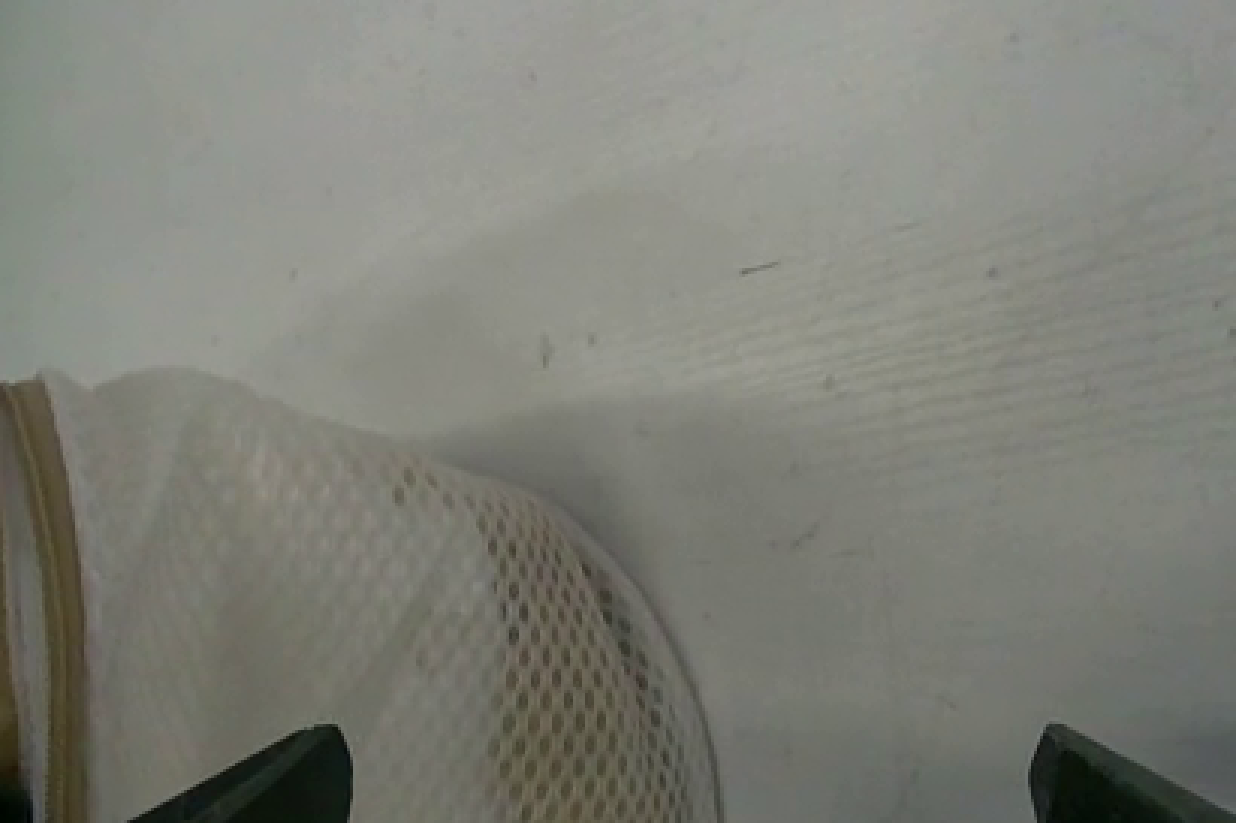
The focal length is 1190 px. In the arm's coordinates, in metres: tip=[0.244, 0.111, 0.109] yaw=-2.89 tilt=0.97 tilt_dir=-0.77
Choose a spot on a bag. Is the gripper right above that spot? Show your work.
Bag: pixel (209, 571)
Where the gripper would land: (995, 621)
Error right in the picture ≈ -0.089 m
Error up in the picture ≈ 0.012 m
Picture right, in the arm's axes = (cos(yaw), sin(yaw)) = (cos(-2.89), sin(-2.89)) = (-0.969, -0.249)
Picture up, in the arm's axes = (-sin(yaw), cos(yaw)) = (0.249, -0.969)
Move = error right * picture right + error up * picture up = -0.089 * (-0.969, -0.249) + 0.012 * (0.249, -0.969) = (0.089, 0.011) m
New position = tip + move = (0.244, 0.111) + (0.089, 0.011) = (0.333, 0.122) m
Length of the move = sqrt(0.089^2 + 0.011^2) = 0.090 m
Lined up (within 0.02 m)? 0.090 >= 0.02, so no
